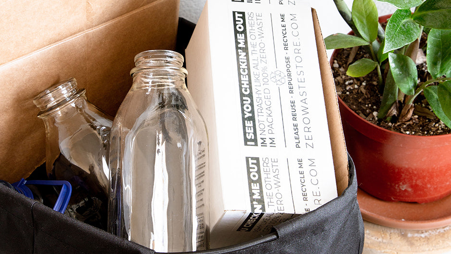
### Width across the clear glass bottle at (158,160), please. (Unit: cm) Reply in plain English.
It's about 9.5cm across.

